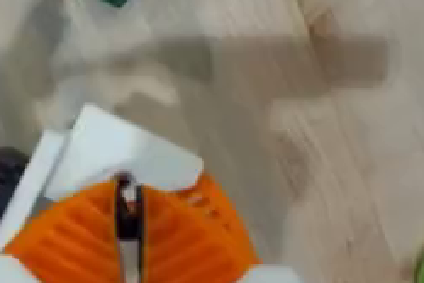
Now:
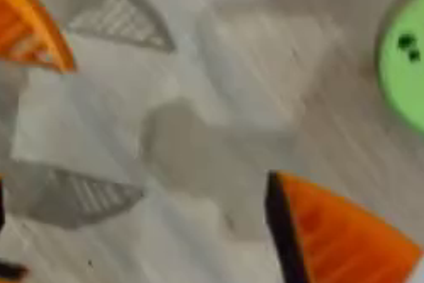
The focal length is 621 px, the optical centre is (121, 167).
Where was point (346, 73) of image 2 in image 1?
[388, 272]
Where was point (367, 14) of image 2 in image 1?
[418, 227]
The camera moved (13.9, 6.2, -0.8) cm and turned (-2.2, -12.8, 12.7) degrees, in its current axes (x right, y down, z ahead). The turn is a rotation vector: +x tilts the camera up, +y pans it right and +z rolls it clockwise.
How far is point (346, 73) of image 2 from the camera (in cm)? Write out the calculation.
Same point in image 1: (388, 272)
Lens distortion: small
Without the rotation = (388, 272) rotated by (2.2, 12.8, -12.7) degrees = (588, 175)
Shift in x = 588 - 346 = 242 px
Pixels from centre = 588 - 121 = 467 px
Depth = (focal length × move right - pixels from centre × move ahead) / shift = (621 × 13.9 - 467 × (-0.8)) / 242 = (8631.9 - (-373.6)) / 242 = 9005.5 / 242 = 37.2 cm
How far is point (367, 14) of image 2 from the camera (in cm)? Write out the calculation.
Same point in image 1: (418, 227)
Lens distortion: small
Without the rotation = (418, 227) rotated by (2.2, 12.8, -12.7) degrees = (615, 117)
Shift in x = 615 - 367 = 248 px
Pixels from centre = 615 - 121 = 494 px
Depth = (focal length × move right - pixels from centre × move ahead) / shift = (621 × 13.9 - 494 × (-0.8)) / 248 = (8631.9 - (-395.2)) / 248 = 9027.1 / 248 = 36.4 cm
